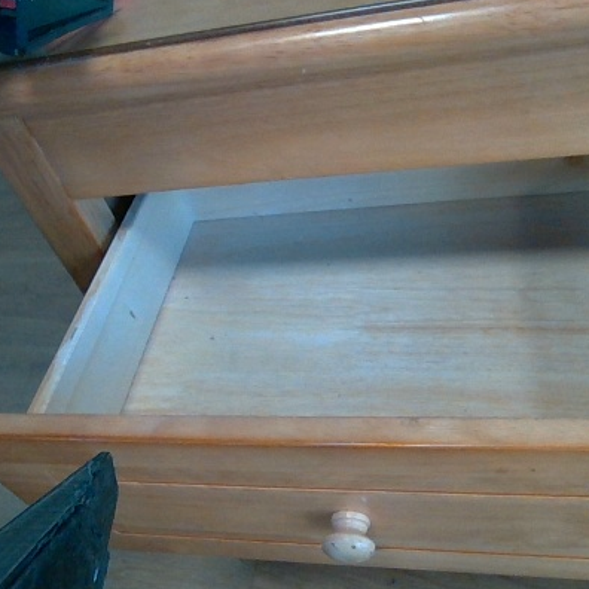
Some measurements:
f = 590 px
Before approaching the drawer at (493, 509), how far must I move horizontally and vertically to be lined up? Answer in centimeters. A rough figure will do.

Go 8cm to the right and 12cm down.

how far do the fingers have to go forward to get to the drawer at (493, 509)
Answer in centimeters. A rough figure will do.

11cm forward.

